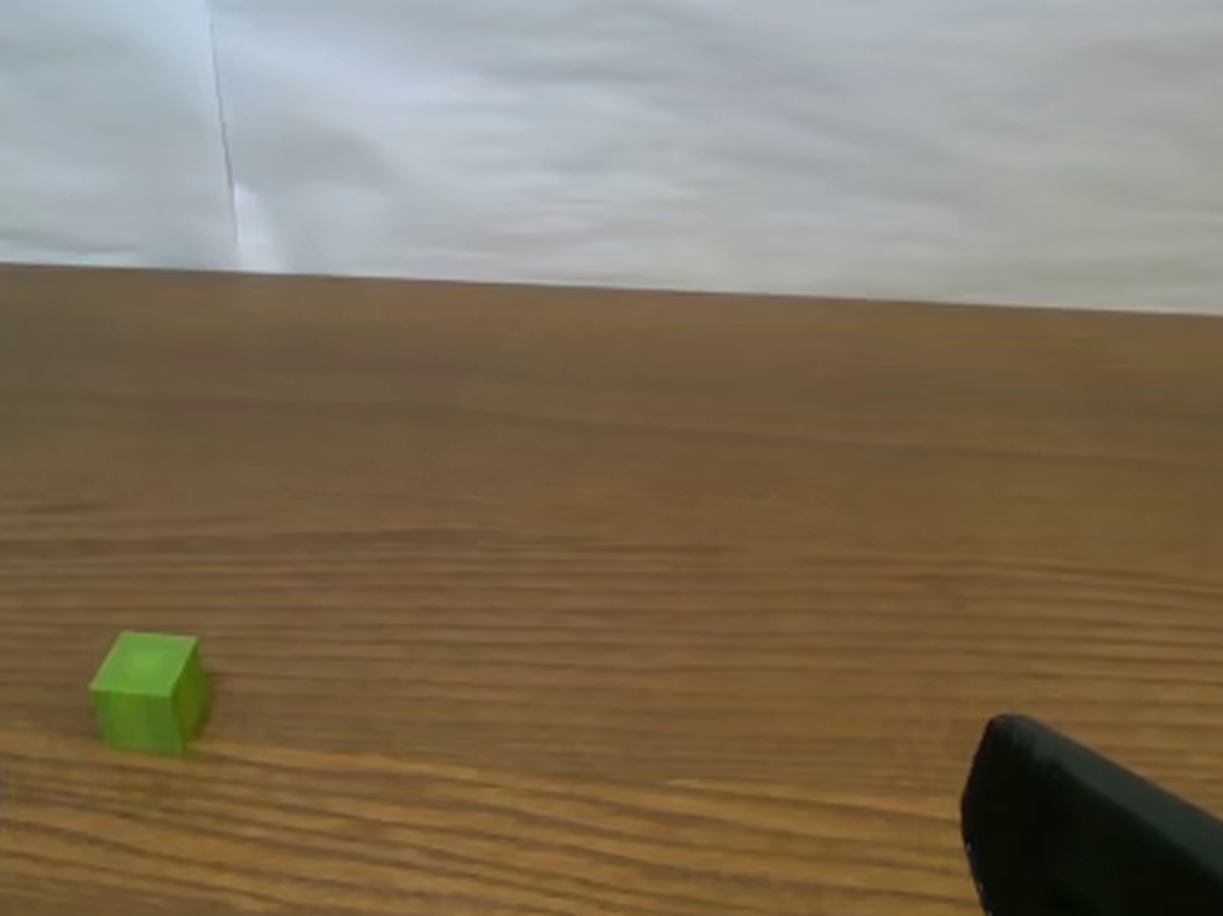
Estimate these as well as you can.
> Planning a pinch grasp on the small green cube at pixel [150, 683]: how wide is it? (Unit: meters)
approx. 0.035 meters
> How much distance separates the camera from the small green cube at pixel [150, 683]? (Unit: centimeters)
approx. 30.8 centimeters
